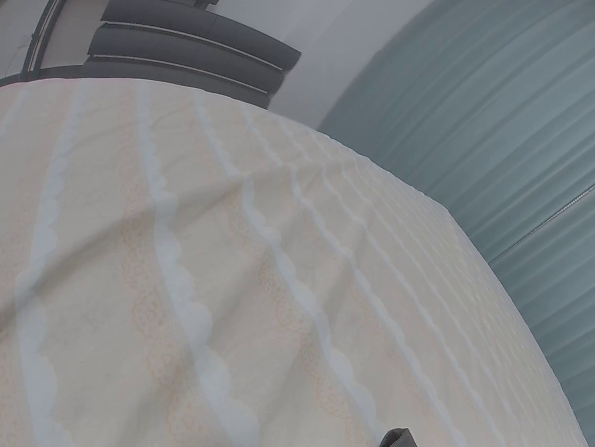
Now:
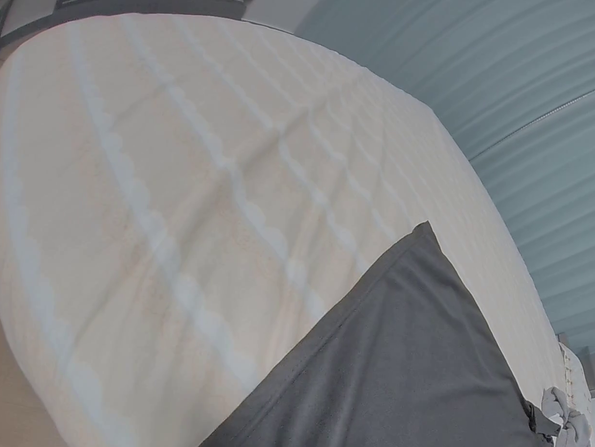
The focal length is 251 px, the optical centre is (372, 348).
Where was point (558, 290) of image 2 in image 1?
[592, 400]
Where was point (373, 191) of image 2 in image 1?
[273, 395]
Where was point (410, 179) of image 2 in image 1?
[398, 322]
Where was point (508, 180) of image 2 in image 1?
[533, 281]
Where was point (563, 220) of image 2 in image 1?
out of view
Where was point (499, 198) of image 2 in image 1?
[523, 302]
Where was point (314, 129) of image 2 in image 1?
[161, 248]
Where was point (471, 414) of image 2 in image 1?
out of view
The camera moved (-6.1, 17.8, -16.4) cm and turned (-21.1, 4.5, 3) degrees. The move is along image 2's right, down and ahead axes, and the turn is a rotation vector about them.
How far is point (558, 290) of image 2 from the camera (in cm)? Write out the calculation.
In image 1: (592, 400)
Lens distortion: too large to triangulate
Estimated depth ~ 142.5 cm
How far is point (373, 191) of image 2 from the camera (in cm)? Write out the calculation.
In image 1: (273, 395)
Lens distortion: too large to triangulate
Estimated depth ~ 28.2 cm
